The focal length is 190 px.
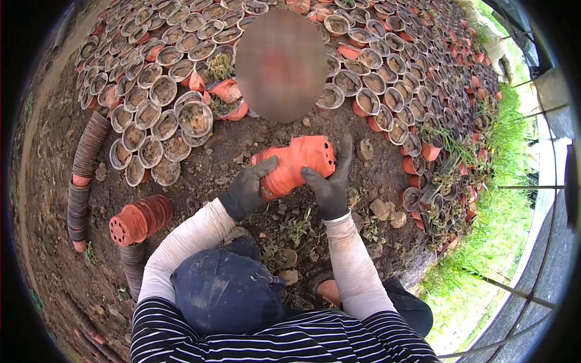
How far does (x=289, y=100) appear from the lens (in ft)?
1.70

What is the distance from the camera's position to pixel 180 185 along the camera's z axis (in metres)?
0.52

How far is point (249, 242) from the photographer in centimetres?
34.1

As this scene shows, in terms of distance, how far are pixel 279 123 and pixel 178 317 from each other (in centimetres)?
54.2

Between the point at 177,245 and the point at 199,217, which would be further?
the point at 199,217

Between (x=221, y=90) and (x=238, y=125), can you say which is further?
(x=238, y=125)

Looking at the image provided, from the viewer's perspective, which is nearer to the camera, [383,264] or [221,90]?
[221,90]

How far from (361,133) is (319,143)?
1.235 ft

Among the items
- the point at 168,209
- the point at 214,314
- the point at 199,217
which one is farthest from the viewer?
the point at 168,209

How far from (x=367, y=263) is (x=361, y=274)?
0.03m

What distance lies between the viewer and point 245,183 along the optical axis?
1.053 ft

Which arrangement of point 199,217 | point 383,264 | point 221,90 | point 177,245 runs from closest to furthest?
point 177,245 < point 199,217 < point 221,90 < point 383,264

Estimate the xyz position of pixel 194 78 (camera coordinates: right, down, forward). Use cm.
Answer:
(-29.4, -32.0, 42.5)

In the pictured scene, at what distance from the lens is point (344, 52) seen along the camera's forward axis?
518 millimetres

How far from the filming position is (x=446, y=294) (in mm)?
772

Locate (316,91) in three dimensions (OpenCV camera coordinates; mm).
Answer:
(69, -295, 522)

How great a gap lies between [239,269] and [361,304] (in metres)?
0.23

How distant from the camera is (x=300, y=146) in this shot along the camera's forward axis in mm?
327

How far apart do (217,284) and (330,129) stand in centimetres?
55.4

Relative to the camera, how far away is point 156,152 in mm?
459

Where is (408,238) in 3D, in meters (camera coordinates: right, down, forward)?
(0.545, 0.246, 0.744)

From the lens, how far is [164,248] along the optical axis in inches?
9.96

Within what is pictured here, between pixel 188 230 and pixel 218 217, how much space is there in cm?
6.1
